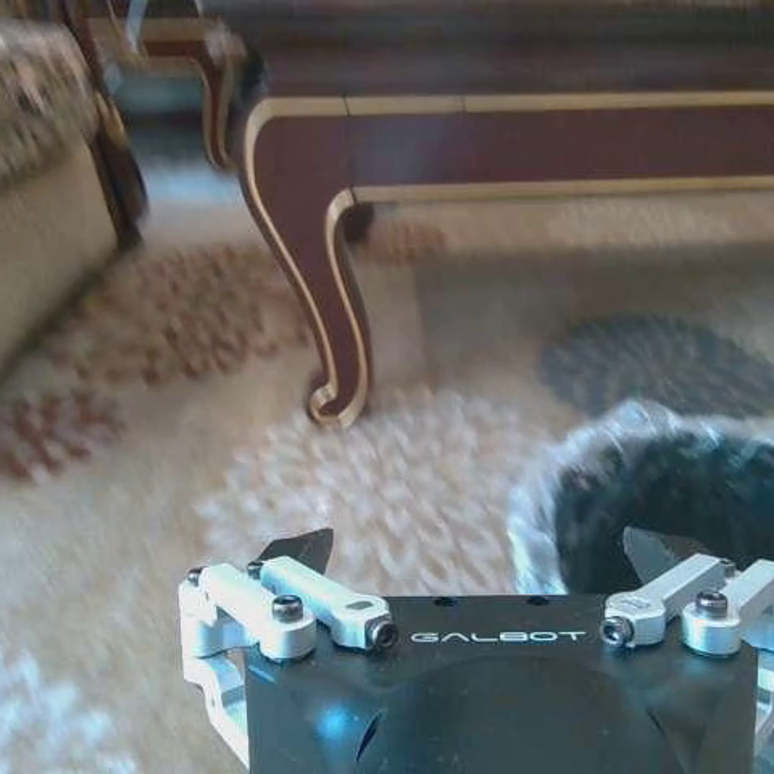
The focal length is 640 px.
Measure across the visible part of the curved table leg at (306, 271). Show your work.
True size ≈ 39.0 cm
Opposite edges: (289, 117), (323, 425)
Apparent size = √((323 − 289)² + (425 − 117)²) = 310 px
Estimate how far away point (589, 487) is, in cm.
40.9
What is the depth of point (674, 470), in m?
0.433
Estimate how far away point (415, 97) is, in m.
0.652
